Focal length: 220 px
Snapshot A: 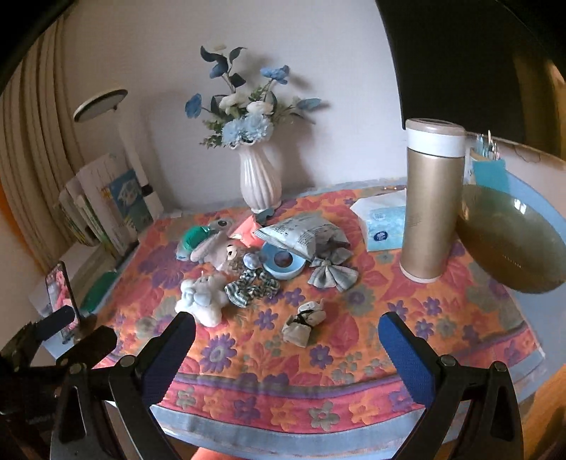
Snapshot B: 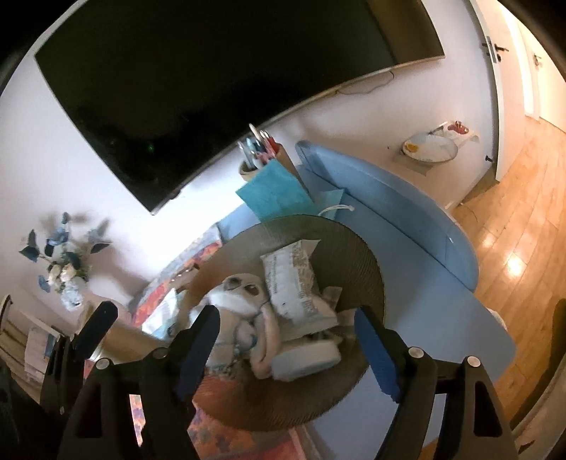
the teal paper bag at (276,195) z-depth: 373 millimetres
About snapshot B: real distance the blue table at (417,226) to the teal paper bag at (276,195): 237 millimetres
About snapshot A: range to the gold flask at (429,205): 192 millimetres
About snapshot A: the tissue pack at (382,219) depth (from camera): 284 millimetres
